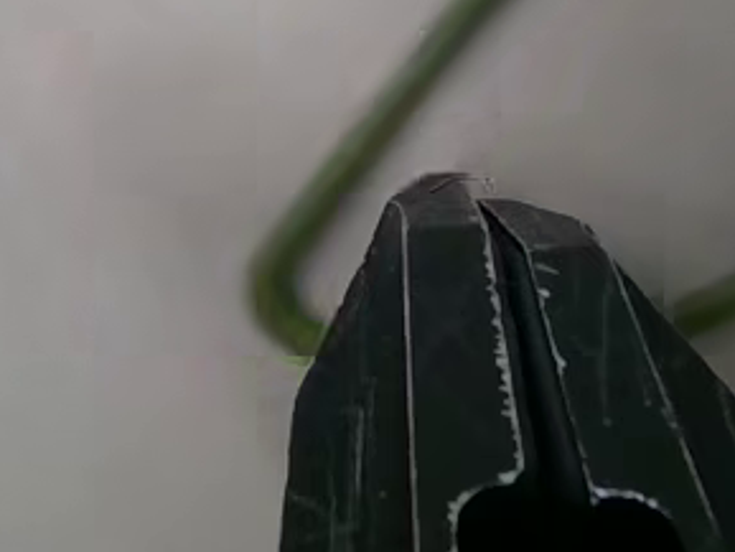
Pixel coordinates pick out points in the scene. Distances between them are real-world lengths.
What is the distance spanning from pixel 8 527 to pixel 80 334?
0.078ft

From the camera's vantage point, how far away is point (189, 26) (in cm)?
10.4

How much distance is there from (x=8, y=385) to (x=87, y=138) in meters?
0.029

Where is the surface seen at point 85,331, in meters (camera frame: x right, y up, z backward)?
(-0.030, -0.006, -0.111)

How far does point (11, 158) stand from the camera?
10.9 cm

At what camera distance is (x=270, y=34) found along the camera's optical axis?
10.3 centimetres

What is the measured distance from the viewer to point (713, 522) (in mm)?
60

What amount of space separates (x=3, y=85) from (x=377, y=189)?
0.136 feet

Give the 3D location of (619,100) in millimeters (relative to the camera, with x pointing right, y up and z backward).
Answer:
(25, 18, -100)

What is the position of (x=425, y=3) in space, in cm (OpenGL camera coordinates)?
(0.6, 2.8, -10.0)

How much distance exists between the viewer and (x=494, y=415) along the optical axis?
64 mm

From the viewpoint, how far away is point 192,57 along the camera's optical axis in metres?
0.104

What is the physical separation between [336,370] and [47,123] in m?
0.054

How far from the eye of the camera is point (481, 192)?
10.2 cm

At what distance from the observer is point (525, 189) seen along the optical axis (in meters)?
0.103

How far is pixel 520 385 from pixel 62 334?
6.3 centimetres

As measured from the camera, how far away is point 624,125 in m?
0.100

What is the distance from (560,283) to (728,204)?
0.034 m
